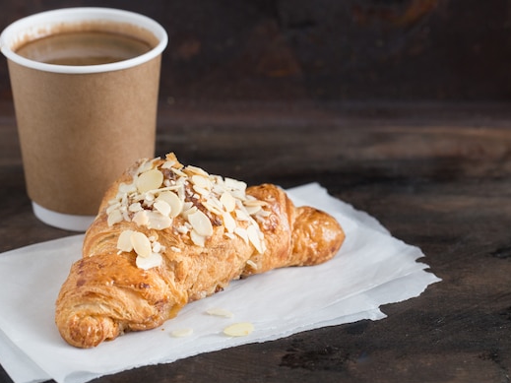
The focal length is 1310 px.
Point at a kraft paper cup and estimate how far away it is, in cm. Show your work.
Pixel: (82, 112)
Edge pixels: (64, 228), (97, 8)
Apparent size = √((97 − 64)² + (228 − 8)²) = 222 px
Physical size ≈ 11.0 cm
Depth = focal length × physical size ÷ apparent size = 1310 × 11.0 ÷ 222 = 64.9 cm
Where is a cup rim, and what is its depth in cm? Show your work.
Pixel: (77, 17)
Edge pixels: (0, 38), (167, 36)
Apparent size = √((167 − 0)² + (38 − 36)²) = 167 px
Physical size ≈ 8.4 cm
Depth = focal length × physical size ÷ apparent size = 1310 × 8.4 ÷ 167 = 65.9 cm
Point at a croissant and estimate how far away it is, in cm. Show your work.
Pixel: (181, 246)
Edge pixels: (59, 291), (321, 211)
Apparent size = √((321 − 59)² + (291 − 211)²) = 274 px
Physical size ≈ 12.2 cm
Depth = focal length × physical size ÷ apparent size = 1310 × 12.2 ÷ 274 = 58.3 cm
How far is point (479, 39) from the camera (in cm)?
84.0
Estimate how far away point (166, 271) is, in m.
0.576
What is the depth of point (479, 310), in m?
0.602
